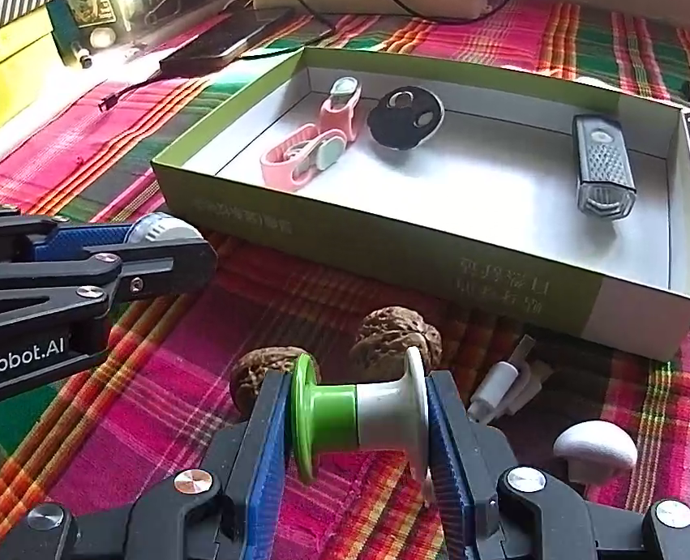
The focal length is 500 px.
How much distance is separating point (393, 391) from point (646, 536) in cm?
6.6

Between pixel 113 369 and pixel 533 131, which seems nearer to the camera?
pixel 113 369

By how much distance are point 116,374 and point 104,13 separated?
544 mm

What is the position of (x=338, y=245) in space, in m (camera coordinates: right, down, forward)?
(-0.003, -0.014, 0.200)

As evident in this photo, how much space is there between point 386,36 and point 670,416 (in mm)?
375

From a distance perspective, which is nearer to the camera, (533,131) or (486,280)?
(486,280)

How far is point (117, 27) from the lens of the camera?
0.525 metres

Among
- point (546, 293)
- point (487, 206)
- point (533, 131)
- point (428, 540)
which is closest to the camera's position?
point (428, 540)

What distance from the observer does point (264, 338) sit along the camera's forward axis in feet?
0.632

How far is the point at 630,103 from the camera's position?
0.748 feet

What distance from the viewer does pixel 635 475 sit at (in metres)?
0.133

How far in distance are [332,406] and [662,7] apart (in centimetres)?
56.9

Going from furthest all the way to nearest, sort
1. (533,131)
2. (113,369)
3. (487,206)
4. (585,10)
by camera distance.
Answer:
(585,10)
(533,131)
(487,206)
(113,369)

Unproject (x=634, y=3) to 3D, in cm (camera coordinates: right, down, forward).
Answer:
(32.4, -30.6, 42.6)

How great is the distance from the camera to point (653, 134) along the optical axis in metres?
0.233

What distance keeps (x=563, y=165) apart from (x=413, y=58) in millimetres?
111

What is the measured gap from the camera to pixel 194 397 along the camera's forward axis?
0.177 meters

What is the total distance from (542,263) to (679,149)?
5.12 inches

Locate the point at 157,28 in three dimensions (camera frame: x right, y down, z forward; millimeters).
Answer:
(-239, -315, 542)

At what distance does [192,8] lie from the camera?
0.590 m

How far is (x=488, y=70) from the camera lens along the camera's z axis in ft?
0.852

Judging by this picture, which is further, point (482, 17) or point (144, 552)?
point (482, 17)

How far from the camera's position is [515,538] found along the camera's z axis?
0.230 ft
